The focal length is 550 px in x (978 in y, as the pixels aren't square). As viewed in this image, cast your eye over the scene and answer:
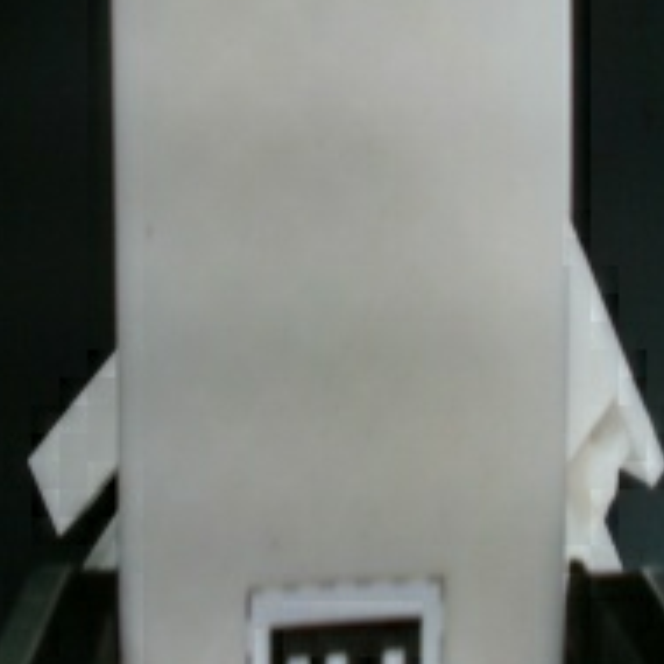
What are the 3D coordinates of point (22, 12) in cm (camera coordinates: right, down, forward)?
(-12.7, -7.4, 22.3)

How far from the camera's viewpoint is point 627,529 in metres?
0.229

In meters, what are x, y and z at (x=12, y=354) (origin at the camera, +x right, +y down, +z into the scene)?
(-0.133, 0.005, 0.227)

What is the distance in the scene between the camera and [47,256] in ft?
0.747

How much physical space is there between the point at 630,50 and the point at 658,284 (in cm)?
5.5

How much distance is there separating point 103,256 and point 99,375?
0.034 meters

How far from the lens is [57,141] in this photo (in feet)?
0.741

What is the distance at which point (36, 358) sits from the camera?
0.227 metres

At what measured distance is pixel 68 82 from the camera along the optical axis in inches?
8.84

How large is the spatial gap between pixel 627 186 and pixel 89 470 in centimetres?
22.1

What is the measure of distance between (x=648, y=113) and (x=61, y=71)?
0.788 feet

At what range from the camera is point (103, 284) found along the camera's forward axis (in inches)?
8.84

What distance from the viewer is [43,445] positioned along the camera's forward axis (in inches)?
8.06

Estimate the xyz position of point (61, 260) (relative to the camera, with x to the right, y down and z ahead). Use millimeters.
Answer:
(-113, -17, 228)

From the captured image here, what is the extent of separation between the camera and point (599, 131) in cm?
22.7

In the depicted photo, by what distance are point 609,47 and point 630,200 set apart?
1.42 inches

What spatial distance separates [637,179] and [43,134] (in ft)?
0.800

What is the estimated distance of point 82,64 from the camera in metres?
0.224
